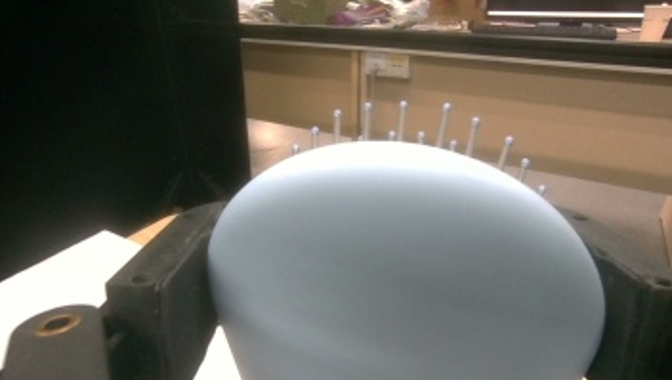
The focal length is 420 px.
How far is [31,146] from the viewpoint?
1107mm

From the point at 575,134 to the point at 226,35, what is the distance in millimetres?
1121

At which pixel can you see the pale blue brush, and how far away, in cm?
[403,285], 6.8 cm

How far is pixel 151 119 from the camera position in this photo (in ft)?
4.460

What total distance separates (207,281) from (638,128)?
1.484m

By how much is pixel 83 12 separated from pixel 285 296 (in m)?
1.345

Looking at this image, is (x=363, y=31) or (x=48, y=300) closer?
(x=48, y=300)

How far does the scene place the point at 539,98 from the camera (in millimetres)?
1333

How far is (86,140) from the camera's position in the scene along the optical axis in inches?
47.81

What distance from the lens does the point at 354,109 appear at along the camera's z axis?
1.693 meters

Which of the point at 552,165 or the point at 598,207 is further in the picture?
the point at 598,207

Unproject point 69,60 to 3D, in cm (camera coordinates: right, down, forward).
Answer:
(-72.2, -35.2, 113.1)

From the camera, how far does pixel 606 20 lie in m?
1.459

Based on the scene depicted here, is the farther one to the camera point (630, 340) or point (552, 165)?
point (552, 165)

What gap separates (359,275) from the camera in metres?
0.069

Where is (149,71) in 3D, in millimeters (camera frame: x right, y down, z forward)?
(-580, -368, 1300)

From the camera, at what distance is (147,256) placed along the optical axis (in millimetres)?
75
